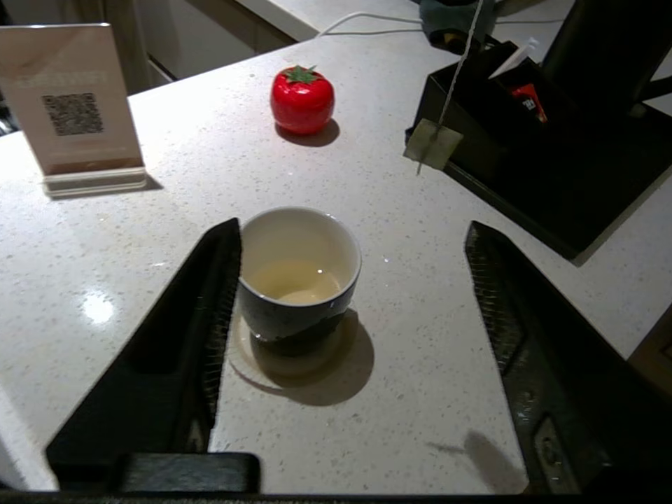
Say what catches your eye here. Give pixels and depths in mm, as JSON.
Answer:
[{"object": "cup", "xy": [295, 281], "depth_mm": 382}]

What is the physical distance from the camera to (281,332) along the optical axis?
32.4 cm

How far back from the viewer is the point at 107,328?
1.211 feet

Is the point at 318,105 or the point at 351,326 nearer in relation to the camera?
the point at 351,326

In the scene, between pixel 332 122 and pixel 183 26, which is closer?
pixel 332 122

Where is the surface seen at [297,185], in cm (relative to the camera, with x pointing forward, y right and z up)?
(50.2, -4.3, 7.5)

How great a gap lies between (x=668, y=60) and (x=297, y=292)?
78.7cm

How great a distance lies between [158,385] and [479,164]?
486 mm

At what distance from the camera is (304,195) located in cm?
49.3

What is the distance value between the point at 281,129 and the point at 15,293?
1.100 ft

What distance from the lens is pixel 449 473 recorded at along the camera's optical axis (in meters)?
0.33

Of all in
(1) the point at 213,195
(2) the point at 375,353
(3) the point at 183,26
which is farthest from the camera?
(3) the point at 183,26

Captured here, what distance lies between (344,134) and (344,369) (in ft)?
1.02

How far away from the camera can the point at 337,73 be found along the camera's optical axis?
2.166 ft

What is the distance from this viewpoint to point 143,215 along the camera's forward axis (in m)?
0.45

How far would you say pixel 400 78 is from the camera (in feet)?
2.20

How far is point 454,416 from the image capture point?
1.185ft

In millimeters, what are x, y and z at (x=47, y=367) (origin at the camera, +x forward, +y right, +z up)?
(341, -224, -89)
